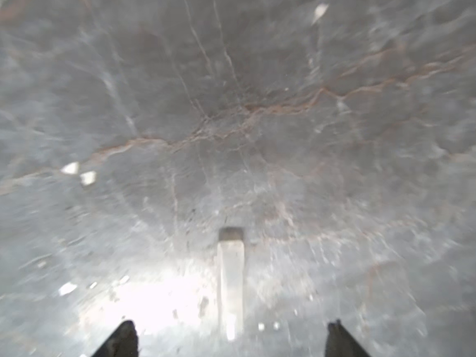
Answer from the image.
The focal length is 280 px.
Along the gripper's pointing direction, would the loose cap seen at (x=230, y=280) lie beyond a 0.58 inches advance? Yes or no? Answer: Yes.
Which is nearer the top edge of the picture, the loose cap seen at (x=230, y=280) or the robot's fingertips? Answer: The loose cap seen at (x=230, y=280).
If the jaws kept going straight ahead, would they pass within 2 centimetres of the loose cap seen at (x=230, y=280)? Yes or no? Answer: Yes.
